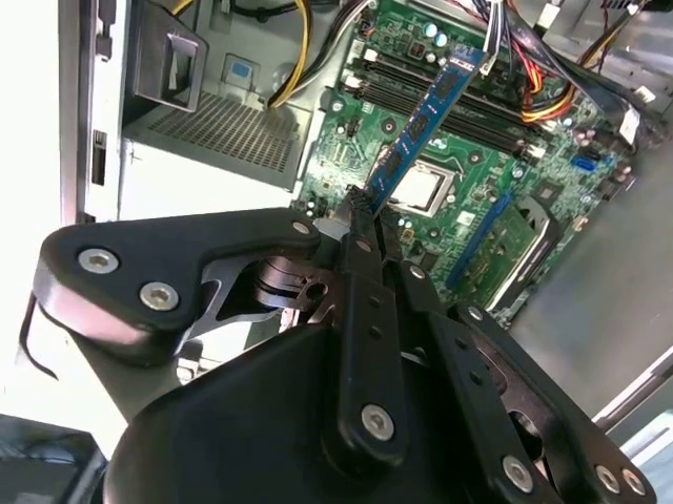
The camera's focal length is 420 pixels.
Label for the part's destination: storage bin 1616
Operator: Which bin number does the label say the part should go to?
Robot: Bin 1616
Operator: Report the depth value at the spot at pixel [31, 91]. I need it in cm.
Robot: 16 cm.
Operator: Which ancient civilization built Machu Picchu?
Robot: Machu Picchu was built by the Inca in the 15th century.
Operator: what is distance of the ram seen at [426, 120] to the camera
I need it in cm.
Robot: 15 cm.
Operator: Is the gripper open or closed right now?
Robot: Closed on a blue stick
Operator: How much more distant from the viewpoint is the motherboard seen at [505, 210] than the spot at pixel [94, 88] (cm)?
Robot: 17 cm.
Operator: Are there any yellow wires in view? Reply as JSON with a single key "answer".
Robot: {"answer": "yes"}
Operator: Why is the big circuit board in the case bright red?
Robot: It's not red; it's green.
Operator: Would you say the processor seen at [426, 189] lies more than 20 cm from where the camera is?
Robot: Yes.
